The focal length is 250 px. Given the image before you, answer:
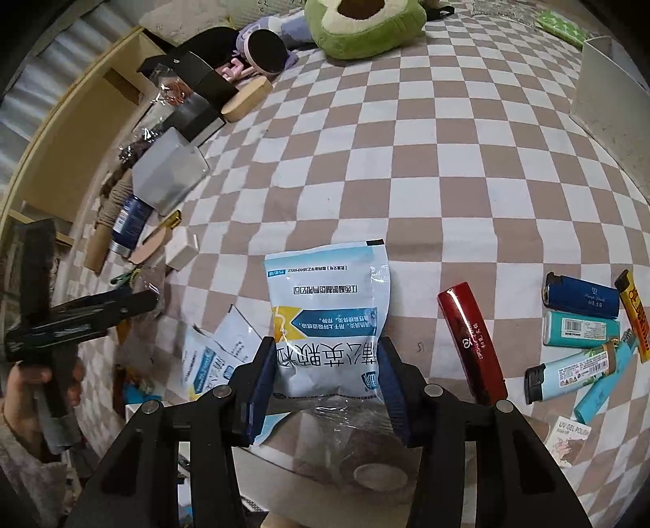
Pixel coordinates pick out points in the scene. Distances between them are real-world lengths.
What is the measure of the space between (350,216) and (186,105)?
39.2 centimetres

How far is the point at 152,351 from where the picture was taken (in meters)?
0.232

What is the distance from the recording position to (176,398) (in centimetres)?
20.1

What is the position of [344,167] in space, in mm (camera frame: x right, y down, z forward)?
(15, -100, 207)

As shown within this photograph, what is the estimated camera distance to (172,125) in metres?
0.313

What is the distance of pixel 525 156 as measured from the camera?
0.148 metres

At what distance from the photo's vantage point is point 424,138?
187 millimetres

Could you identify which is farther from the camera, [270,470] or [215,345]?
[215,345]

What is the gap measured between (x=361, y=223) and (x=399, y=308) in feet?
0.230

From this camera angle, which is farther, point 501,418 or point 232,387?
point 232,387

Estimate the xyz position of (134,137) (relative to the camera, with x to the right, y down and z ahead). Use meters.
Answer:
(-0.407, -0.299, 0.346)

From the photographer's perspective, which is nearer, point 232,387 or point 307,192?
point 232,387

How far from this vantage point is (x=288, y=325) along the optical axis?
0.110 metres

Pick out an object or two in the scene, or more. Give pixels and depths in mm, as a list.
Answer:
- glossy plastic sachet (327, 308): 113 mm

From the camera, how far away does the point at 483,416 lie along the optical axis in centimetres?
6.0

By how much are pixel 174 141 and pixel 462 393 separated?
396mm

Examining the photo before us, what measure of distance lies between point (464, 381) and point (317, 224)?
0.158 metres

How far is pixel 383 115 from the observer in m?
0.210
